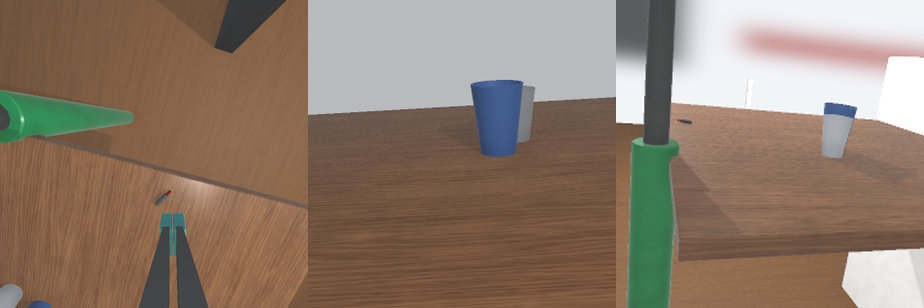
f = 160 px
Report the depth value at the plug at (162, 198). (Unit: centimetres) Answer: That's 31.6 cm.
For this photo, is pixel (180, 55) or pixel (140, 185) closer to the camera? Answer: Pretty sure it's pixel (140, 185).
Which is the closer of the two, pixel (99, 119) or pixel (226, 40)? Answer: Pixel (99, 119) is nearer the lens.
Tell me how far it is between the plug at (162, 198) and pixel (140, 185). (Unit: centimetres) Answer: ~5.2 cm
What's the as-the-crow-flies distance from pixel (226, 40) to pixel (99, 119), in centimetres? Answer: About 89.8 cm, straight-line.
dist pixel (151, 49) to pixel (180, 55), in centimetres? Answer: The distance is about 19.8 cm.
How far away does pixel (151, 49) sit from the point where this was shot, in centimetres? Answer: 107.8 cm.
